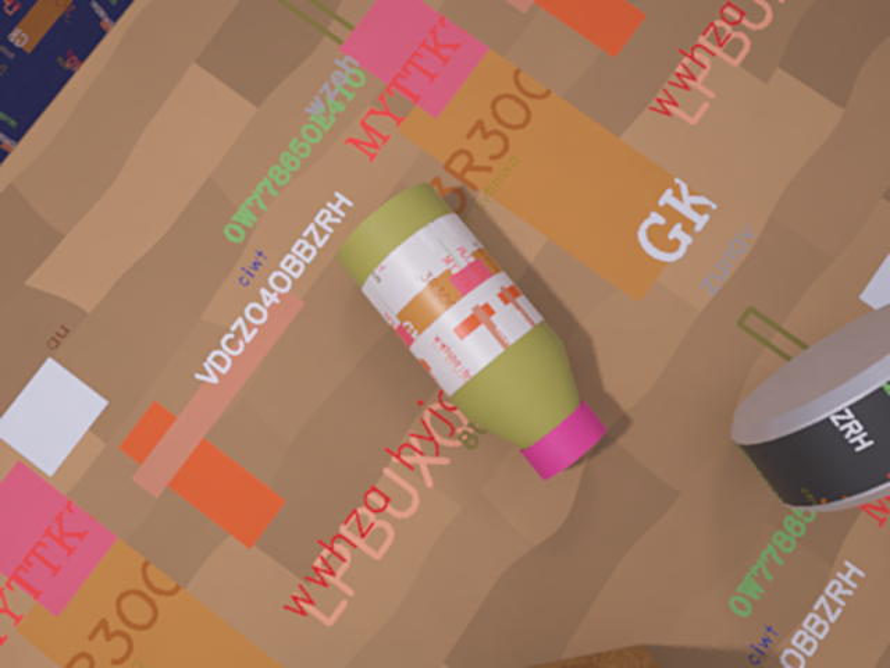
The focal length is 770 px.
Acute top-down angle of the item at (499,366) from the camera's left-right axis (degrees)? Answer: 51
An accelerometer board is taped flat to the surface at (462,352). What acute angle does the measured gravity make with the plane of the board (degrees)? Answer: 65
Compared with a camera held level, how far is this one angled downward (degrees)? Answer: 84
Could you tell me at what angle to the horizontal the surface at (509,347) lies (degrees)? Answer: 11
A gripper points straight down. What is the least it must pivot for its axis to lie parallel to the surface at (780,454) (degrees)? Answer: 22
